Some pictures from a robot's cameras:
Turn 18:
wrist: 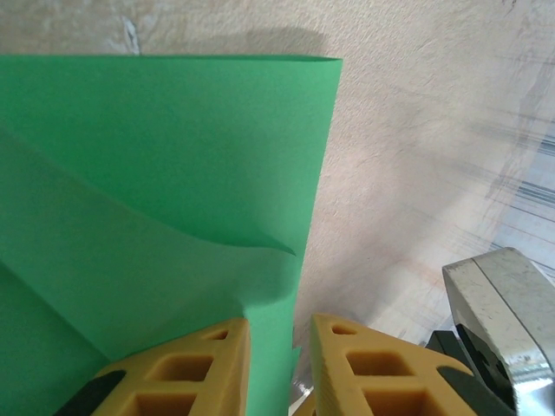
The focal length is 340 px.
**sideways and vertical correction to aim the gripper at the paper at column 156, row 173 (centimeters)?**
2.2 cm left; 5.0 cm up

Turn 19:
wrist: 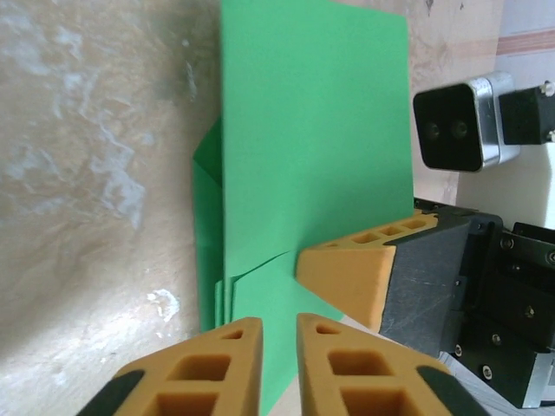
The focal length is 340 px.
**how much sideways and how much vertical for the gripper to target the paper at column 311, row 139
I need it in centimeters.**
1.3 cm right; 3.8 cm up

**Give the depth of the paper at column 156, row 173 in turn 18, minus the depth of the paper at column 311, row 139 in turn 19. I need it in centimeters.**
-6.7 cm

